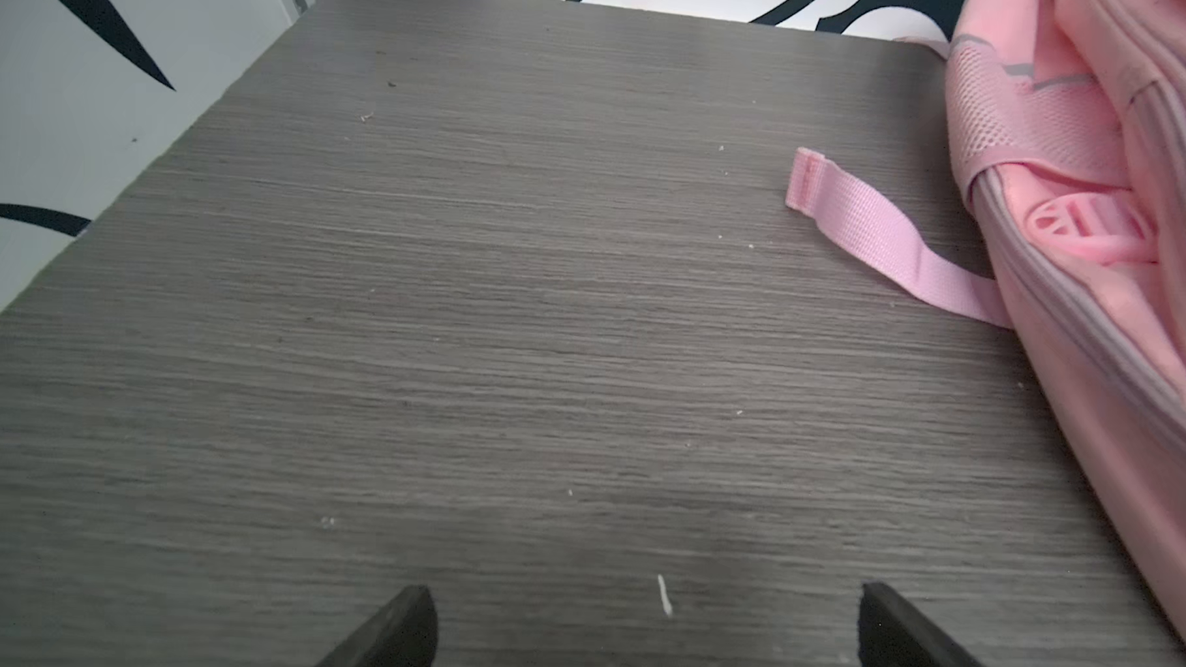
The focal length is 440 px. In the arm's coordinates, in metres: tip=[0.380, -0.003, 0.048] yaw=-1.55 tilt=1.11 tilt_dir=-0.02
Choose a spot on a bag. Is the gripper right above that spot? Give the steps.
Bag: at (1111, 260)
Spot straight below the gripper: (627, 639)
Error right in the image ≈ 0.173 m
Error up in the image ≈ 0.105 m
Image right, in the arm's axes = (cos(yaw), sin(yaw)) = (cos(-1.55), sin(-1.55)) = (0.021, -1.000)
Image up, in the arm's axes = (-sin(yaw), cos(yaw)) = (1.000, 0.021)
Move = error right × image right + error up × image up = 0.173 × (0.021, -1.000) + 0.105 × (1.000, 0.021) = (0.109, -0.171) m
New position = tip + move = (0.380, -0.003) + (0.109, -0.171) = (0.489, -0.174) m
Distance to move = √(0.109² + (-0.171)²) = 0.203 m
Lined up (within 0.02 m)? 0.203 ≥ 0.02, so no
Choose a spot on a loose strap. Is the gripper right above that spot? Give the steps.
Loose strap: at (862, 226)
Spot straight below the gripper: (627, 639)
Error right in the image ≈ 0.104 m
Error up in the image ≈ 0.147 m
Image right, in the arm's axes = (cos(yaw), sin(yaw)) = (cos(-1.55), sin(-1.55)) = (0.021, -1.000)
Image up, in the arm's axes = (-sin(yaw), cos(yaw)) = (1.000, 0.021)
Move = error right × image right + error up × image up = 0.104 × (0.021, -1.000) + 0.147 × (1.000, 0.021) = (0.149, -0.101) m
New position = tip + move = (0.380, -0.003) + (0.149, -0.101) = (0.529, -0.104) m
Distance to move = √(0.149² + (-0.101)²) = 0.180 m
Lined up (within 0.02 m)? 0.180 ≥ 0.02, so no
